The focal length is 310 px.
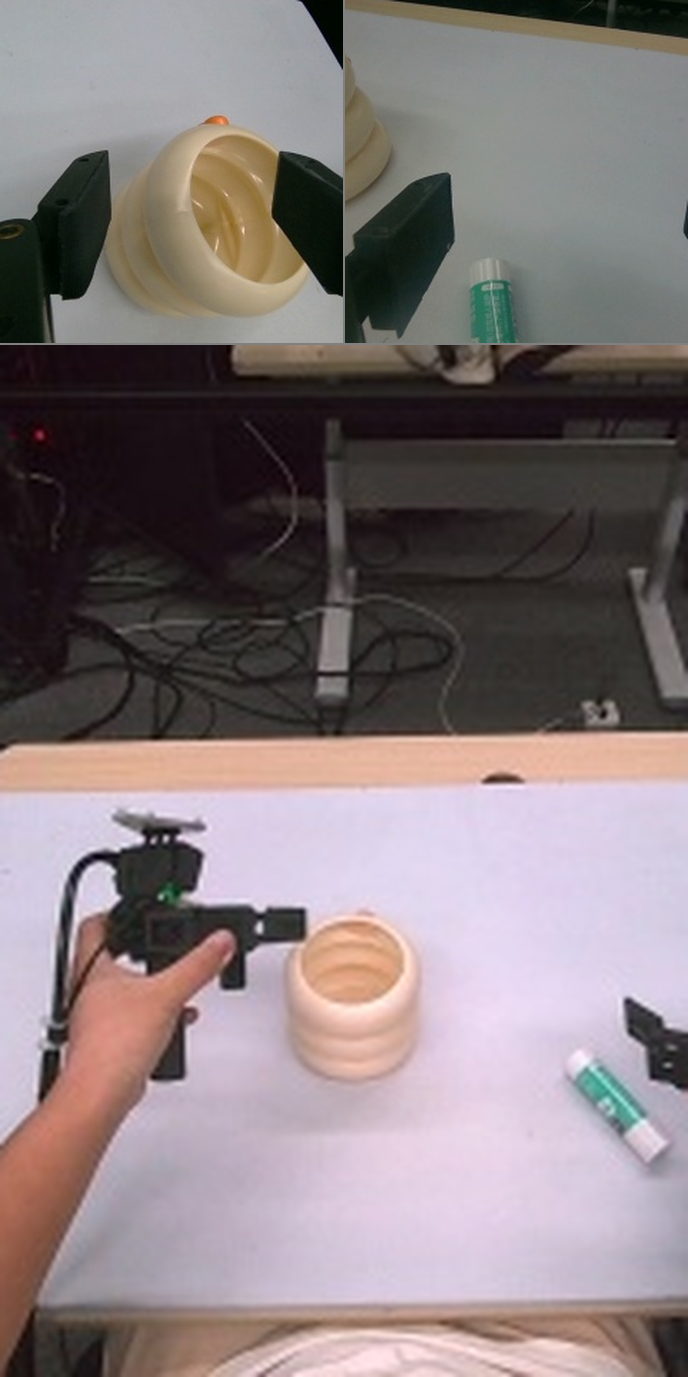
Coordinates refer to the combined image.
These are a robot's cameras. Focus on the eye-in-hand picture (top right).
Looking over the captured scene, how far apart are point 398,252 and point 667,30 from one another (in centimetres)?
197.7

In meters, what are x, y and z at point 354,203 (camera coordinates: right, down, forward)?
(-0.128, 0.026, 0.256)

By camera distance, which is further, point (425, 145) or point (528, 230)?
point (425, 145)

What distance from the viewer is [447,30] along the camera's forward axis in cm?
45.4

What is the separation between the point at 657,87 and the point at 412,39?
0.33 meters

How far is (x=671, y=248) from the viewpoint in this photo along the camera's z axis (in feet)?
0.67

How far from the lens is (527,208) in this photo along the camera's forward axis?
238 mm

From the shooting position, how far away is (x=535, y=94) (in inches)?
13.04

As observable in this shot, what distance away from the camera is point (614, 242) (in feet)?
0.69

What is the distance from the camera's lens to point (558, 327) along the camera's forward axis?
180mm

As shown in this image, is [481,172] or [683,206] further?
[481,172]

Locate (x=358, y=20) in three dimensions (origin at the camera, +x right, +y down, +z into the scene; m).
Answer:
(-0.245, -0.235, 0.500)

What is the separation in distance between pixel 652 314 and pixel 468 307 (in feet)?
0.37

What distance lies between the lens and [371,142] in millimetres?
253

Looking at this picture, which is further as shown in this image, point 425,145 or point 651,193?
point 425,145

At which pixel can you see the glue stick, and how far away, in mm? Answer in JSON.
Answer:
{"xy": [491, 303], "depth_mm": 171}

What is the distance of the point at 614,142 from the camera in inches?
10.83

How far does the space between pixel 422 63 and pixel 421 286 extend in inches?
14.68
